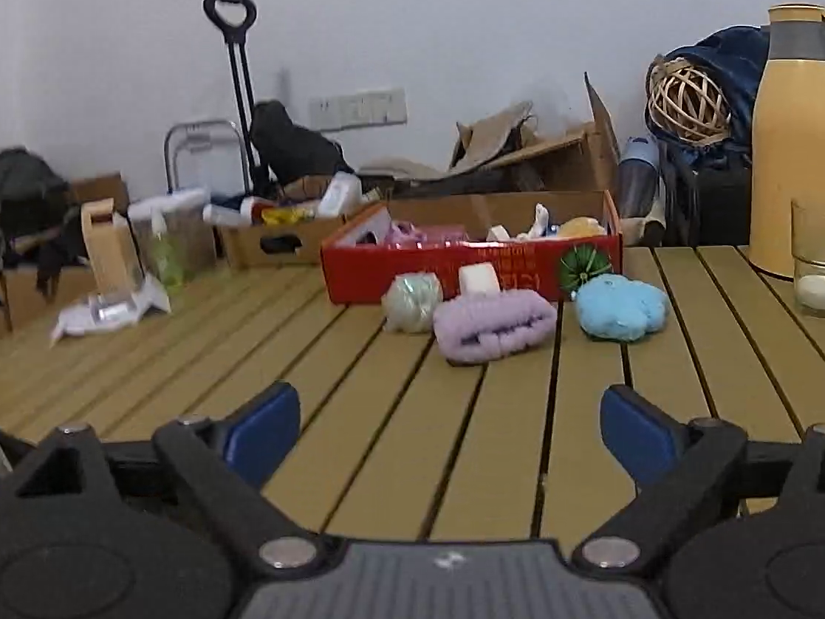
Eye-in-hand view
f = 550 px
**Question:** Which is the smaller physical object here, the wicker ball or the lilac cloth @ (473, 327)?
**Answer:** The lilac cloth

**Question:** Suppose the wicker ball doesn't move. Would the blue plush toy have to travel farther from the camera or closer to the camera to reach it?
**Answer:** Farther

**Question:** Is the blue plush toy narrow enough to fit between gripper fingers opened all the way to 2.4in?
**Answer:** No

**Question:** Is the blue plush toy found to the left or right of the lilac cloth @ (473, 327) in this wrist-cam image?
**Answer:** Right

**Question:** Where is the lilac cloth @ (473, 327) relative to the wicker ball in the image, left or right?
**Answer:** Left

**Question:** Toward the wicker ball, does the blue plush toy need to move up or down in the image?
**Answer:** Up

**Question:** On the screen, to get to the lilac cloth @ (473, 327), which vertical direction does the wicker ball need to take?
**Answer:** Down

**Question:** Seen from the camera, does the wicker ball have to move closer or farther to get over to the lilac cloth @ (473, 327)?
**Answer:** Closer

